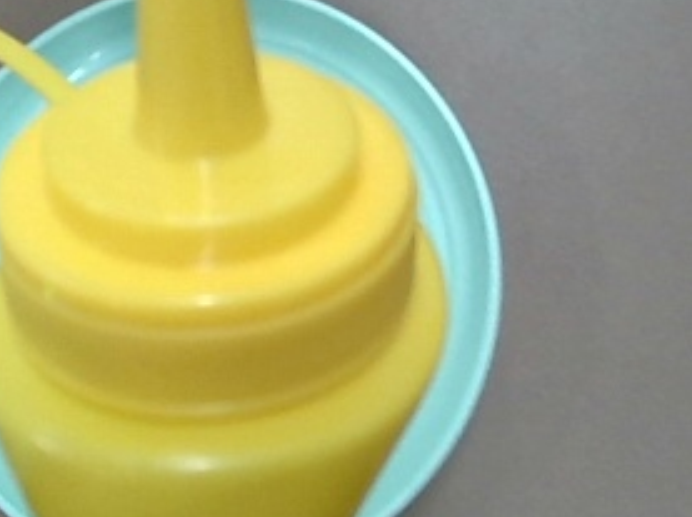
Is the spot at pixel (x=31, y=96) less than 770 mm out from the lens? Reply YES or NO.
YES.
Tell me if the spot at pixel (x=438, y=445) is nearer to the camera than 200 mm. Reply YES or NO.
NO.
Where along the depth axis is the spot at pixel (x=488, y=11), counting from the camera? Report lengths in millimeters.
Approximately 341 mm.
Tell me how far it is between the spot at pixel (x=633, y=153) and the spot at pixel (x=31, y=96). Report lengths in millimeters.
Approximately 212 mm.
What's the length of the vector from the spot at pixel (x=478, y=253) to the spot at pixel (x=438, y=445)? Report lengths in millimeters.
Approximately 62 mm.
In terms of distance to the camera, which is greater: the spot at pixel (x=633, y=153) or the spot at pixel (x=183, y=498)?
The spot at pixel (x=633, y=153).
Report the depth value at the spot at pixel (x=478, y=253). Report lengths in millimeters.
Approximately 316 mm.
